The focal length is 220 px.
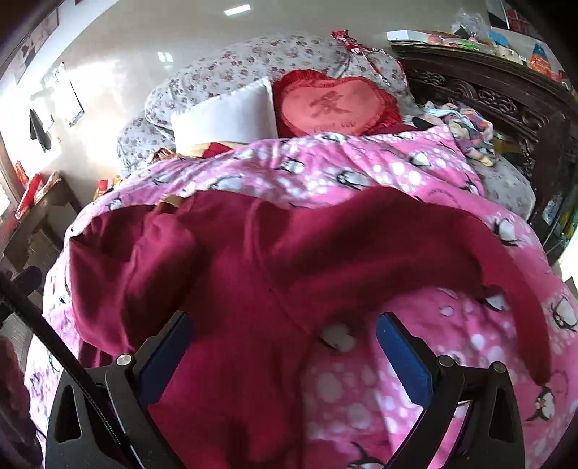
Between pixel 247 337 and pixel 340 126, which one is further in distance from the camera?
pixel 340 126

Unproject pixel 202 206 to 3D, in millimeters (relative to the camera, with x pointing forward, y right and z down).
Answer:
(264, -105, -53)

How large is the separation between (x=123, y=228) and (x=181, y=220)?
0.407 ft

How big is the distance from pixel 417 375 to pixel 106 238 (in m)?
0.388

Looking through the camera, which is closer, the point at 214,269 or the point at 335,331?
the point at 335,331

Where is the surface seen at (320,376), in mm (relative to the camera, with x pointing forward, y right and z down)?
(146, 26, 96)

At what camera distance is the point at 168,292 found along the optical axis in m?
0.178

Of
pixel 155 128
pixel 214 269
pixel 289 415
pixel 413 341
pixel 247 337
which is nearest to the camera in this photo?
pixel 413 341

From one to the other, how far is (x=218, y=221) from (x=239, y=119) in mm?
538

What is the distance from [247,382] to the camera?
14.2cm

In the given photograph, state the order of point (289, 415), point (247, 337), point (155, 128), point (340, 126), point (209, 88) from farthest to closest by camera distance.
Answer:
point (155, 128) → point (209, 88) → point (340, 126) → point (247, 337) → point (289, 415)

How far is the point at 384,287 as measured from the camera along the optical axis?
0.511 ft

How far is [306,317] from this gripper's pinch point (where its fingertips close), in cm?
2.8

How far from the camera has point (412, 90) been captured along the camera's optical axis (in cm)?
71.3

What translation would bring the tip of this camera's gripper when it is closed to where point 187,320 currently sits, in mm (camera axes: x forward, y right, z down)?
(-28, -51, 1)

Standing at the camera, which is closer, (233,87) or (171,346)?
(171,346)

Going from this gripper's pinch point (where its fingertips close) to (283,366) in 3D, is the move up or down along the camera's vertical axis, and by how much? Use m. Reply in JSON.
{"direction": "down", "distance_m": 0.046}

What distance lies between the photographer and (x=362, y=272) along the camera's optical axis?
16.1 centimetres

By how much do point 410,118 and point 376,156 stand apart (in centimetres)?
47.1

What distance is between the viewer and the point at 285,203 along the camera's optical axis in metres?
0.282

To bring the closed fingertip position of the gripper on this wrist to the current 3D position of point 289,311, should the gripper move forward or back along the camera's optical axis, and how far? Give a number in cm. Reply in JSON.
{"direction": "forward", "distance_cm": 2.8}

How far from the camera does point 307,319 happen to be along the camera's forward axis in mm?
149

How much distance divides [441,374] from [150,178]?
55.2 cm

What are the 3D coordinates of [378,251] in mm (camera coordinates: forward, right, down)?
(175, 78, 2)

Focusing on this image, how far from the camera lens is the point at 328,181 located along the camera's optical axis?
290 millimetres

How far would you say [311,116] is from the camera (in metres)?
0.610

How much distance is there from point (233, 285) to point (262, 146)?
0.343m
